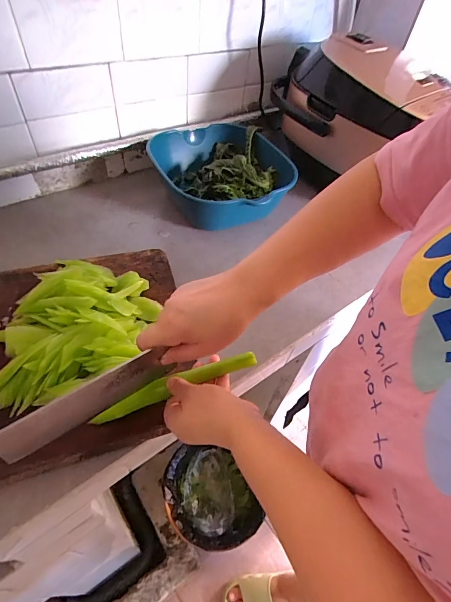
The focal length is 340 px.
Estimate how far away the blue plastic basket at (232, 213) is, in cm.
68.9
